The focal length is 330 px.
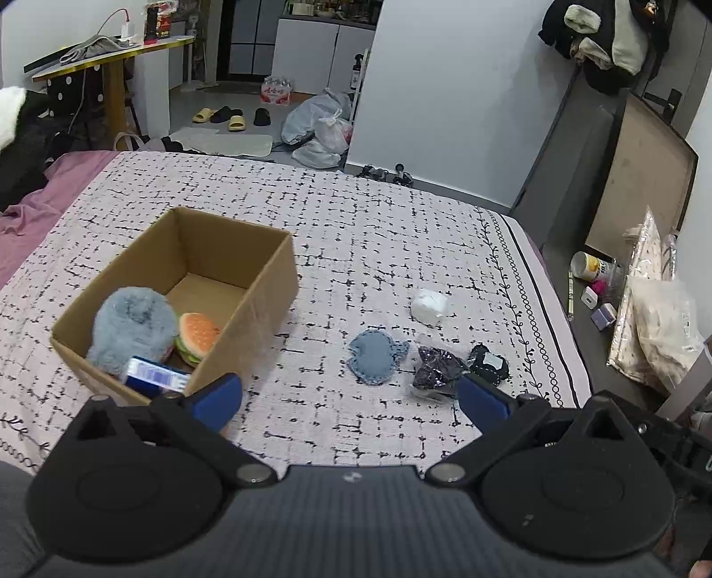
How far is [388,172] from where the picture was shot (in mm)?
1474

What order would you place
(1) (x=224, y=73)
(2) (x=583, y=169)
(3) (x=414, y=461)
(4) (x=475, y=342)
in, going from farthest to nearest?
(1) (x=224, y=73) > (2) (x=583, y=169) > (4) (x=475, y=342) > (3) (x=414, y=461)

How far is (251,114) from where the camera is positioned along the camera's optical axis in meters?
1.976

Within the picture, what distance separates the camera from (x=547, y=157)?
126.8 cm

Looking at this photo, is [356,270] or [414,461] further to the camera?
[356,270]

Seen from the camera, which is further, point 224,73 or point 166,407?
point 224,73

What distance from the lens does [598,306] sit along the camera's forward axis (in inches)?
22.30

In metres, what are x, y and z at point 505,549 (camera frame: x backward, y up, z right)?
(-0.037, -0.040, 0.025)

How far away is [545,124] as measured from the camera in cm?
122.3

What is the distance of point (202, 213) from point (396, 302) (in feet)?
0.851

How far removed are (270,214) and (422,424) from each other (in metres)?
0.381

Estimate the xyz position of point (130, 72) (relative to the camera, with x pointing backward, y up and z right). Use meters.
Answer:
(-1.060, 1.105, -1.080)

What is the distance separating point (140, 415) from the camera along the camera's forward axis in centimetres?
7.7

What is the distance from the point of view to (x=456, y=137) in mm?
1368

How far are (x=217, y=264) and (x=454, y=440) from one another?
12.64 inches

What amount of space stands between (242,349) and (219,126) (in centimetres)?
200.8

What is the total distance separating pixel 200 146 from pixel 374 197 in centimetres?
143.9

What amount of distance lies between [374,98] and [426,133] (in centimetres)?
29.3

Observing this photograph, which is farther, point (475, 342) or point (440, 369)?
point (475, 342)

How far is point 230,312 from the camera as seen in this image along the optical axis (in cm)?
34.5

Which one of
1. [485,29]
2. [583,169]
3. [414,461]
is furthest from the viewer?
[485,29]

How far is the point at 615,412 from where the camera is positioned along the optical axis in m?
0.069

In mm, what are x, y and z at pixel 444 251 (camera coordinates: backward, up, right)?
(-519, 74, 151)
